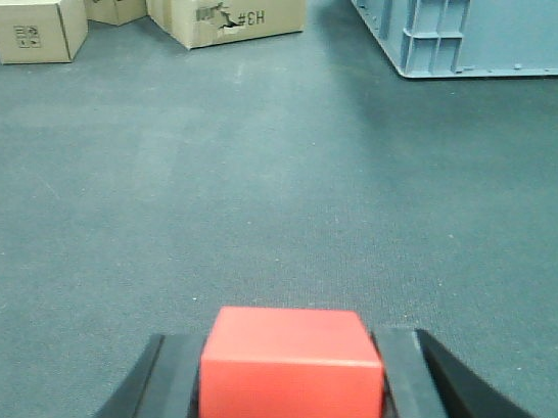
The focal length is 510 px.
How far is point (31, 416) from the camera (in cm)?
34.5
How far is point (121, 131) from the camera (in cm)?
66.4
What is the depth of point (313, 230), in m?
0.51
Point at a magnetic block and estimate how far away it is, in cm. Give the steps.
Position in the image: (292, 378)
Edges: (200, 399), (381, 399)
Size in pixels = 381 - 200 = 181 px
True size ≈ 3.2 cm
Depth = focal length * true size / size in pixels = 510 * 3.2 / 181 = 9.0 cm
